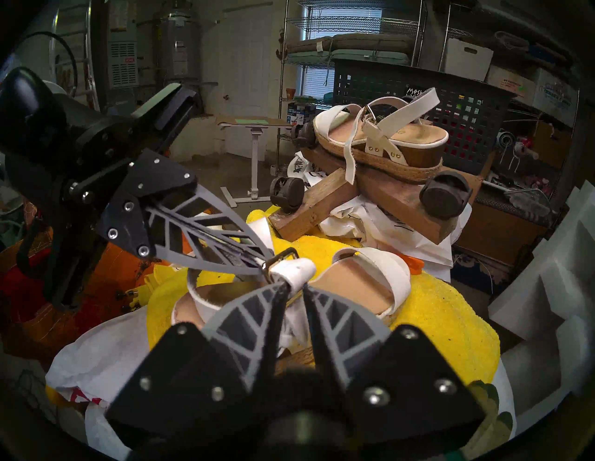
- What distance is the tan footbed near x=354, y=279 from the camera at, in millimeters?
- Approximately 246mm.
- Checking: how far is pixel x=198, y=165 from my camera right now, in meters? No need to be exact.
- Approximately 2.89m.
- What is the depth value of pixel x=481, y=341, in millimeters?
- Approximately 217mm.
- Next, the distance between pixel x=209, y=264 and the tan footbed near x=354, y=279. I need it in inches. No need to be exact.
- Approximately 7in.
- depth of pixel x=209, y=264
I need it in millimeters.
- Approximately 127mm.
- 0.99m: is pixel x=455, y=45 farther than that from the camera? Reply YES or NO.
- YES.
